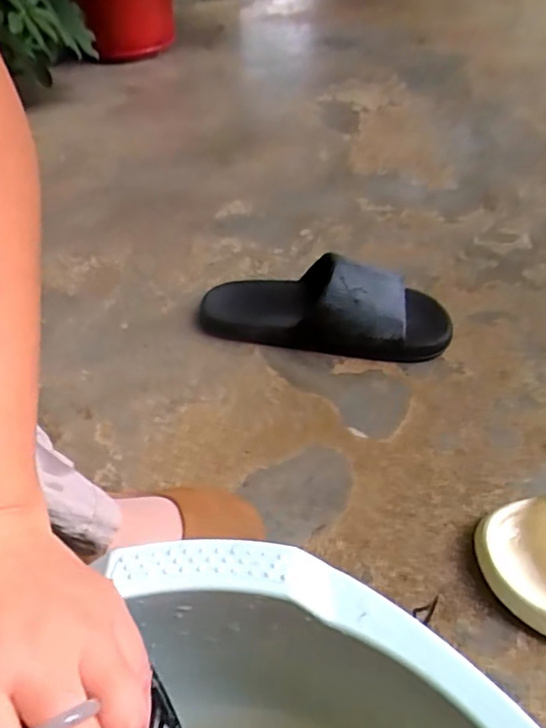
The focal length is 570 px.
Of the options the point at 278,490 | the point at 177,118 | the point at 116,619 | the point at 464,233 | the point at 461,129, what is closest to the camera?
the point at 116,619

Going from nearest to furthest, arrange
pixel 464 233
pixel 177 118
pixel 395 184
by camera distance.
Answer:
pixel 464 233 < pixel 395 184 < pixel 177 118

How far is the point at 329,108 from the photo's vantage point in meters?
1.108

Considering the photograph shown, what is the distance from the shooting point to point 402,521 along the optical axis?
46.0 cm

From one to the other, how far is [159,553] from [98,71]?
1.311 m

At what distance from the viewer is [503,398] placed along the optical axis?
1.767ft

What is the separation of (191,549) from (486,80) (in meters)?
1.165

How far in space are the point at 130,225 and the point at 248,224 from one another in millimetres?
173

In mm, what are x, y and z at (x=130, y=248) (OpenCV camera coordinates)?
(-194, -157, 779)

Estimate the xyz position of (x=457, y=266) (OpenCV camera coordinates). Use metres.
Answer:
(0.221, -0.117, 0.688)

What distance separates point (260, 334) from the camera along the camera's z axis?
2.016 ft

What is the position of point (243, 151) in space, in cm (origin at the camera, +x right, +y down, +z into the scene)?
(-5.0, -36.4, 98.3)

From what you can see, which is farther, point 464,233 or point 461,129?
point 461,129

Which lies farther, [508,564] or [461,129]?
[461,129]

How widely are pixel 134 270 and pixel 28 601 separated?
56.4 cm

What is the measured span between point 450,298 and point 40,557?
0.532 meters

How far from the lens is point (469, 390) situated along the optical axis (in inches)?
21.62

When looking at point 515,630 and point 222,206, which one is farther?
point 222,206

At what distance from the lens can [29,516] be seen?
0.256 m

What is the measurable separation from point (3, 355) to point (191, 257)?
51.5 cm

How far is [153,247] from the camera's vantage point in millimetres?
780

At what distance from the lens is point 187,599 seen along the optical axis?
0.275m

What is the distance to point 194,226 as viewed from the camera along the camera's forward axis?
2.682 feet
